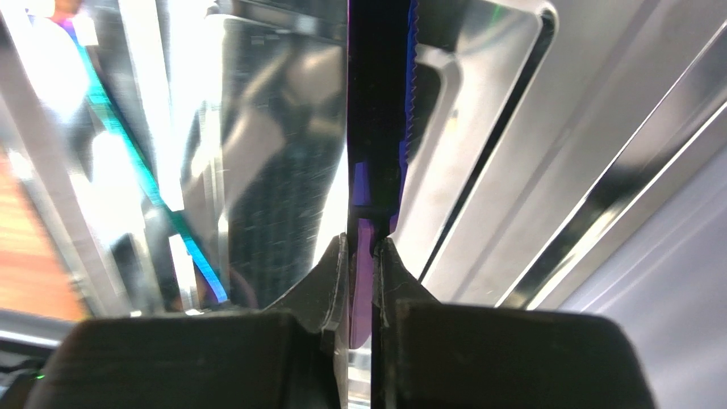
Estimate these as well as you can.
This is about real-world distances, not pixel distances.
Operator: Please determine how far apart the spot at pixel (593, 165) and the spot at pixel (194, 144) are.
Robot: They're about 157 mm apart.
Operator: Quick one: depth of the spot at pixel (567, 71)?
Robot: Somewhere near 116 mm.
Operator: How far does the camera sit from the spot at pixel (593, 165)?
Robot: It's roughly 136 mm from the lens.
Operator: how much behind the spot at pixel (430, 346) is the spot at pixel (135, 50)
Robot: Estimated 96 mm.
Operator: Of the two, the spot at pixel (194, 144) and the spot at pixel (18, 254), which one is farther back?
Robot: It's the spot at pixel (18, 254).
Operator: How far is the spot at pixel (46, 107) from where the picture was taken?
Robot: 146 mm from the camera.
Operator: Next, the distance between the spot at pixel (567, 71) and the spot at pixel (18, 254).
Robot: Just about 303 mm.
